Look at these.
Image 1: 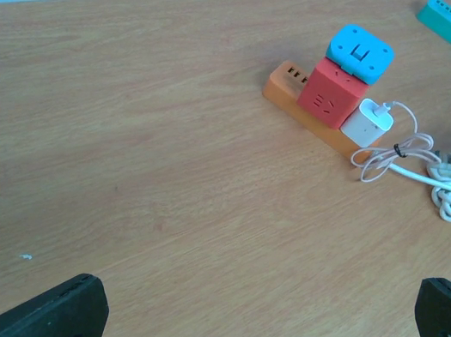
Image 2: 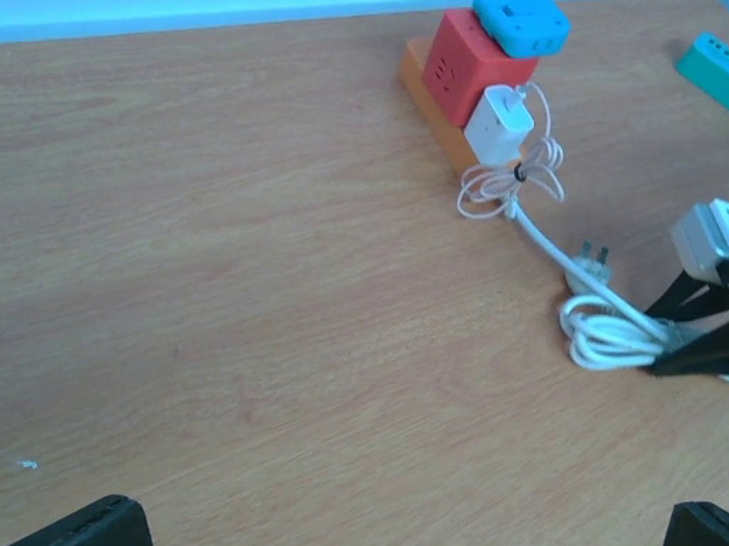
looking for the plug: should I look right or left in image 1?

right

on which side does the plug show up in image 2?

right

